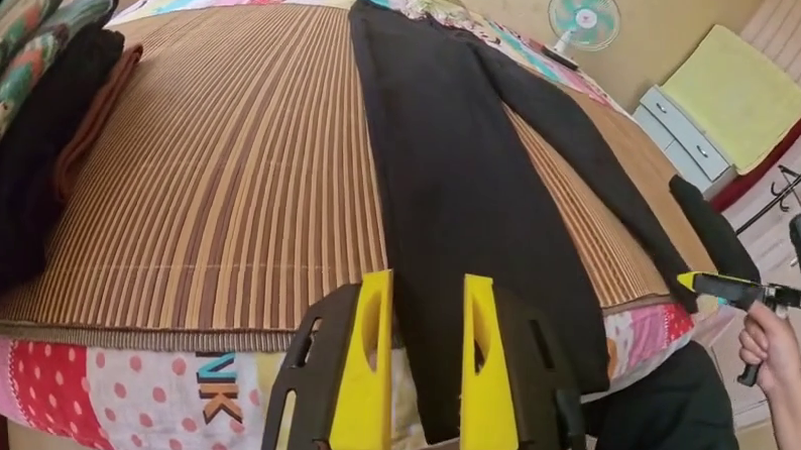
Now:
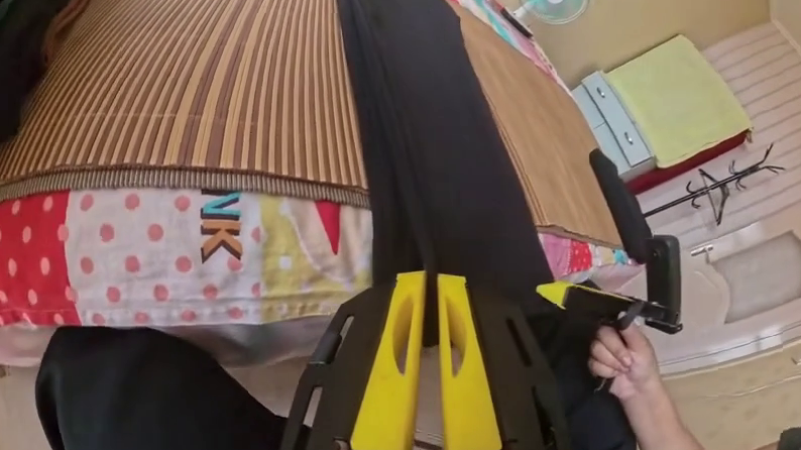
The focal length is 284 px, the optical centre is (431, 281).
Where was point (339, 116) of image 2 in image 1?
[350, 232]
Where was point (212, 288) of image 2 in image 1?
[220, 446]
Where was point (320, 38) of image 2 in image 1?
[330, 136]
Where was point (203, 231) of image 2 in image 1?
[201, 395]
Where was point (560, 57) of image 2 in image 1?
[612, 82]
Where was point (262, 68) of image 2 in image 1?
[261, 190]
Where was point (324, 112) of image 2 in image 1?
[331, 231]
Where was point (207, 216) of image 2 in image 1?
[203, 380]
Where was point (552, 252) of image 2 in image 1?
[642, 331]
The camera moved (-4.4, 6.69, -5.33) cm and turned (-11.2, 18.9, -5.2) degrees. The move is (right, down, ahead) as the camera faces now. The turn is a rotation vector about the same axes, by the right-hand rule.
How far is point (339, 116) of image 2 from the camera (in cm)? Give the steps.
Same point in image 1: (350, 232)
Lens distortion: too large to triangulate
Depth by eye ≈ 24.1 cm
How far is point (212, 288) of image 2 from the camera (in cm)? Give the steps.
Same point in image 1: (220, 446)
Lens distortion: too large to triangulate
Depth by eye ≈ 15.7 cm
